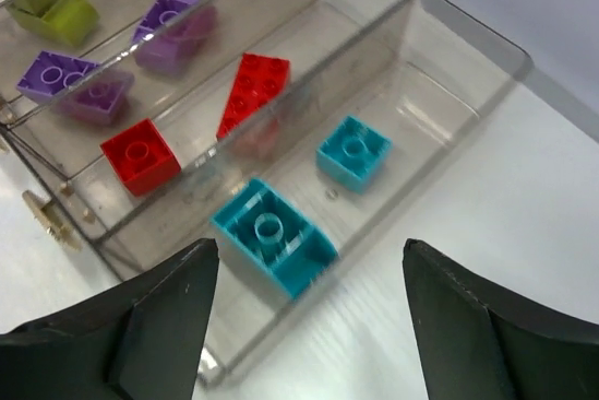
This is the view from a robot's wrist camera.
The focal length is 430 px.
**Would pushing the lime green brick at pixel (68, 21) to the left, as seen from the camera, move it toward the purple brick at pixel (165, 54)?**
No

**Which way in the image would the purple brick at pixel (165, 54) need to slide to cover the lime green brick at pixel (68, 21), right or left?**
Left

